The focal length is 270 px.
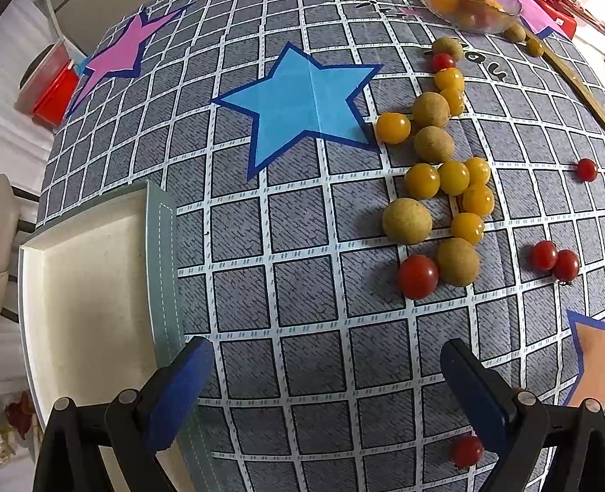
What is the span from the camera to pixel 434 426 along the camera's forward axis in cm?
17.6

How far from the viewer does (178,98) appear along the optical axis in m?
0.28

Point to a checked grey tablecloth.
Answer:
(304,294)

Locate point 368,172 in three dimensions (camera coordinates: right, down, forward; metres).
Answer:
(0.057, -0.064, 0.226)

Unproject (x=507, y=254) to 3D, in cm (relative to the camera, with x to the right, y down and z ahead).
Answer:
(18.4, 0.6, 19.5)

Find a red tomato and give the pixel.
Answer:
[467, 451]

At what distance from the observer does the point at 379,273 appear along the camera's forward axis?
20.9cm

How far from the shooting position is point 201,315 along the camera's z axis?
221 millimetres

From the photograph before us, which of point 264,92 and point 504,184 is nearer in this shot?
point 504,184

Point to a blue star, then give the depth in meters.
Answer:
(304,100), 0.250 meters

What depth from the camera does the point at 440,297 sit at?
0.20 meters

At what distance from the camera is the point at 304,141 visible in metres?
0.24

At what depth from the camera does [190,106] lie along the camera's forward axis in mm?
273

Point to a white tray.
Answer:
[88, 285]

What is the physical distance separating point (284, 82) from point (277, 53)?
5.8 centimetres

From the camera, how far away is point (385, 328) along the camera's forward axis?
20.0 cm

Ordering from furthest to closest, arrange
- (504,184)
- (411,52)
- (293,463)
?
1. (411,52)
2. (504,184)
3. (293,463)

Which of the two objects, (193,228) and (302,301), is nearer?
(302,301)

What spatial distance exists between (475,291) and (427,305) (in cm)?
4.7

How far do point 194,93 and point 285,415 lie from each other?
1.170ft

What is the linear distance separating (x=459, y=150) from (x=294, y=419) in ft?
0.94
